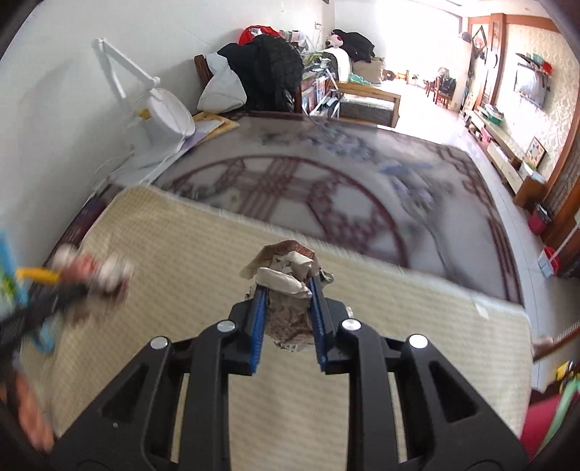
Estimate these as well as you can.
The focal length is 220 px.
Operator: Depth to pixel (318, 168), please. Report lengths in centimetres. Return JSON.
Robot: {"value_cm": 38.7}
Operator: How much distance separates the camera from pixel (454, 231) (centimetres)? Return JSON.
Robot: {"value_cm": 27.9}
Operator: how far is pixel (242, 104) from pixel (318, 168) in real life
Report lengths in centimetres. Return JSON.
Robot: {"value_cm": 39.3}
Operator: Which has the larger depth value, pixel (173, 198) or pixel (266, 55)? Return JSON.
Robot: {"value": "pixel (266, 55)"}
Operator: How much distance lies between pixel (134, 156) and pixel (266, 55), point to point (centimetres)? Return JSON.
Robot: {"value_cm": 53.9}
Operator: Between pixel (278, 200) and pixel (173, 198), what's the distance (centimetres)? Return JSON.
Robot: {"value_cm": 18.5}
